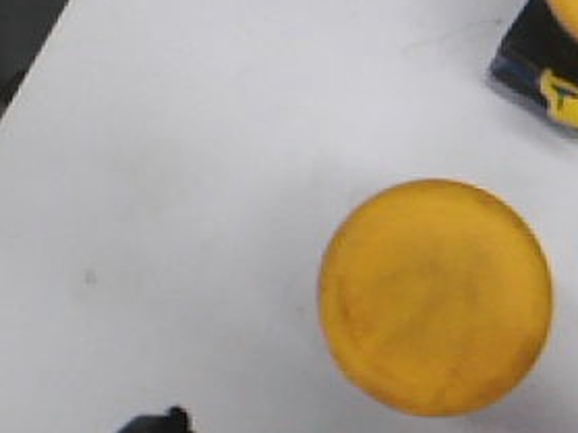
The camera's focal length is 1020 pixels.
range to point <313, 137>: 24.1 centimetres
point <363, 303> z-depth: 16.1 centimetres
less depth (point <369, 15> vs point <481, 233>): Point <481, 233>
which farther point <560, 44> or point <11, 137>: Point <11, 137>
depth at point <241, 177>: 24.1 centimetres
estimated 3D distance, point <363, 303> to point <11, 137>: 11.8 centimetres
